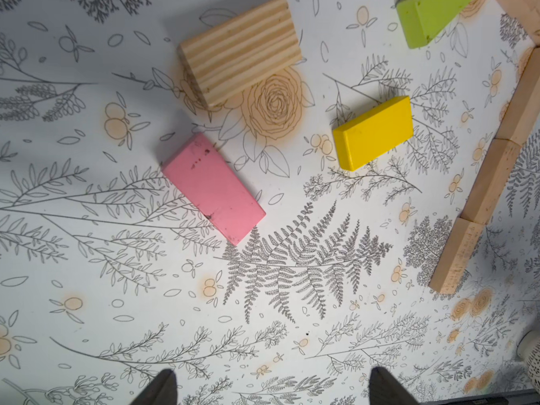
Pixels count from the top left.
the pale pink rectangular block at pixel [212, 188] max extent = 0.060 m
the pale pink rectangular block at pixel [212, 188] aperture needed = 0.028 m
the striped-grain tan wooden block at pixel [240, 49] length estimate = 0.061 m
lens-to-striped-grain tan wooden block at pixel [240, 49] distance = 0.136 m
